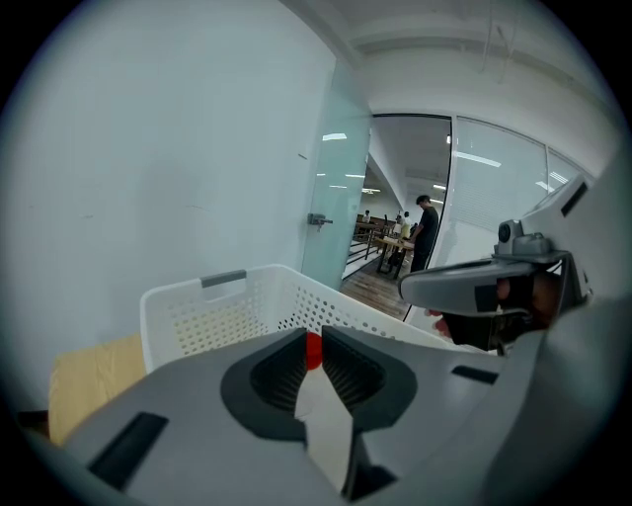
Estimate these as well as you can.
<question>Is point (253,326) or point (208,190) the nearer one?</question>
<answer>point (253,326)</answer>
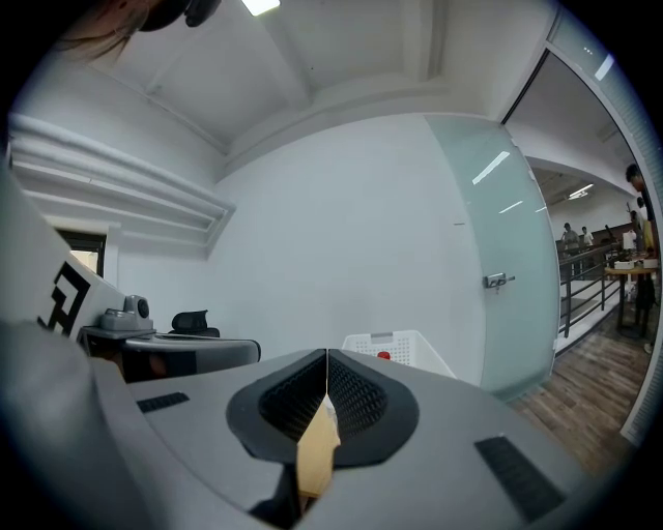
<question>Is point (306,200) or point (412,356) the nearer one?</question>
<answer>point (412,356)</answer>
